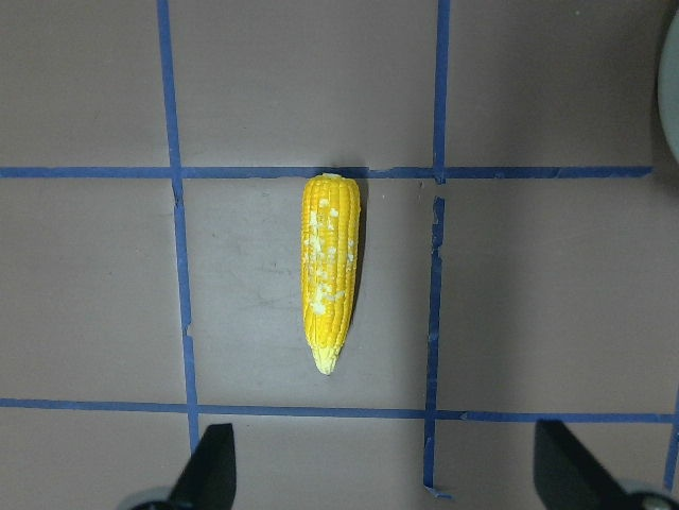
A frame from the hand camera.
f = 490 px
Operator: What's the physical length of the corn?
Robot: approx. 18.6 cm
Operator: Can you estimate how wide the corn actually is?
Robot: approx. 4.7 cm
